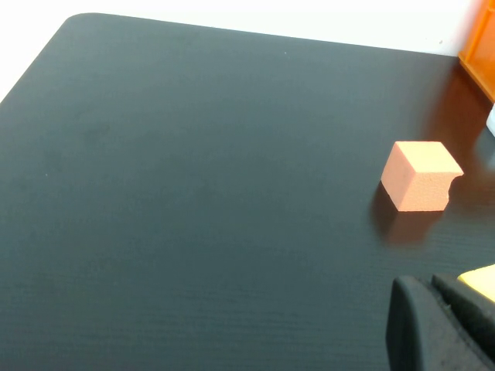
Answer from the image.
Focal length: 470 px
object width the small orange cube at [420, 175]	55 millimeters
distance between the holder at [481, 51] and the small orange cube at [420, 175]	295 millimeters
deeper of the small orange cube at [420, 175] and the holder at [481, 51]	the holder
